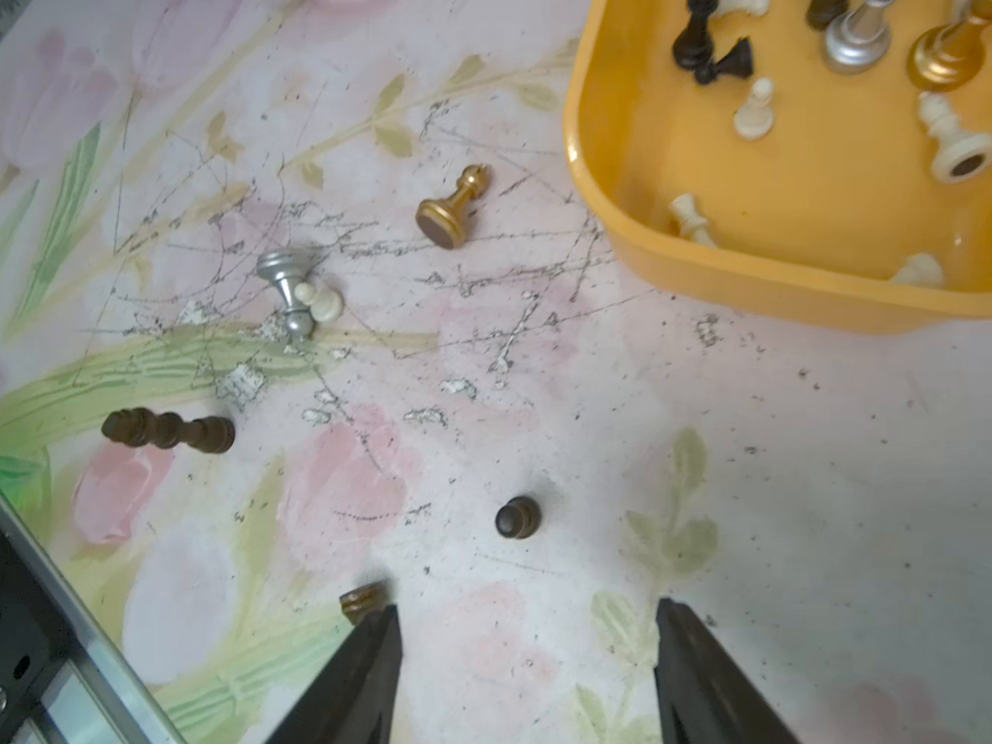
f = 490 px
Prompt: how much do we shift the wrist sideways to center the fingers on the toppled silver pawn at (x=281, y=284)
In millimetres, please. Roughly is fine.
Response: Probably 118mm to the left.

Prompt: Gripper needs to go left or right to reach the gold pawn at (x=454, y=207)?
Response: Left for the gold pawn at (x=454, y=207).

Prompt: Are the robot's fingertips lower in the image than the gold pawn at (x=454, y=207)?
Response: Yes.

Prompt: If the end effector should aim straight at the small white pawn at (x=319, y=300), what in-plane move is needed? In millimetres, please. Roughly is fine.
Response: The offset is 100mm to the left and 3mm up.

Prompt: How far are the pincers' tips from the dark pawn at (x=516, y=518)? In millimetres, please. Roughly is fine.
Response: 84mm from the fingertips.

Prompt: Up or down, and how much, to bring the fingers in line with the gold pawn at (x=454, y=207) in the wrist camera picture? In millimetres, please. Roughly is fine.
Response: 43mm up in the tool frame.

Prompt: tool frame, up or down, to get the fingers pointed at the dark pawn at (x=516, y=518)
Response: To aim directly at the dark pawn at (x=516, y=518), the end effector must shift, in its own frame, down.

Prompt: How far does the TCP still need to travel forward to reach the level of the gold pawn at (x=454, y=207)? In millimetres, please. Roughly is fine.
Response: Looks like 170mm.

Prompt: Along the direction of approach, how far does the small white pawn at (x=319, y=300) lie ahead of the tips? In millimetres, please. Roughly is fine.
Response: 162mm forward.

